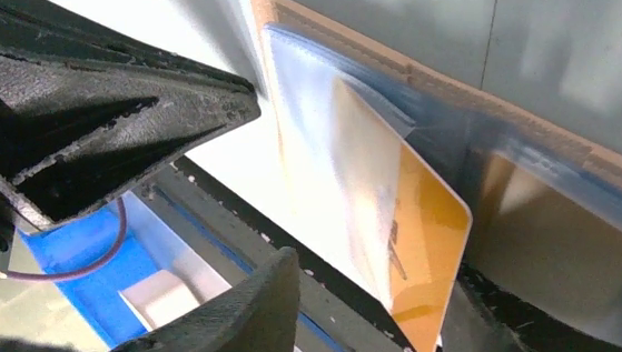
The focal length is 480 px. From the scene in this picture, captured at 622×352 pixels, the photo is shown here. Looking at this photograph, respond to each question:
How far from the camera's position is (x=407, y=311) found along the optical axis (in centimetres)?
14.8

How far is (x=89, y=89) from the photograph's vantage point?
154mm

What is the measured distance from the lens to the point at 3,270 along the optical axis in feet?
0.511

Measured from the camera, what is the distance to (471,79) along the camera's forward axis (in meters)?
0.103

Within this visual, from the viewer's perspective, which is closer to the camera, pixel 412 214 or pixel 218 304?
pixel 218 304

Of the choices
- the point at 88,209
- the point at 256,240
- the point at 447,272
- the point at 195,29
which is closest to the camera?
the point at 447,272

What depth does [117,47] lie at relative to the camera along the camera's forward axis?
0.157m

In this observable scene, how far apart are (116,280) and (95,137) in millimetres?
561

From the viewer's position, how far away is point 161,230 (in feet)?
1.652

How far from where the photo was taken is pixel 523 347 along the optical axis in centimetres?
6.9

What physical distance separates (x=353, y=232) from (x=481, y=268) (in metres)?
0.047

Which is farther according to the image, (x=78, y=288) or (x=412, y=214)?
(x=78, y=288)

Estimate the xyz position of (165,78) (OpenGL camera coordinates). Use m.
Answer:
(-0.045, 0.031, -0.159)

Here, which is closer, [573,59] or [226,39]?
[573,59]

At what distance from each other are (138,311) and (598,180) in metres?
0.550

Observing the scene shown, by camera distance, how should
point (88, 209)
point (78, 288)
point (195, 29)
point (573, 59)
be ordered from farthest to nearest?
point (78, 288) → point (195, 29) → point (88, 209) → point (573, 59)

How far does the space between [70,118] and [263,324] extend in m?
0.103

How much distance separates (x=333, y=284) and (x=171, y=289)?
0.392 metres

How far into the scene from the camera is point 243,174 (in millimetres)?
245

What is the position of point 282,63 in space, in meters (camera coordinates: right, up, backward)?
(-0.008, 0.033, -0.144)

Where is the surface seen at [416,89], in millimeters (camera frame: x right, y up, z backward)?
(26, 21, -115)

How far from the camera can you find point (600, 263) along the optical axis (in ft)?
0.327

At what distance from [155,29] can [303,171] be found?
0.102m
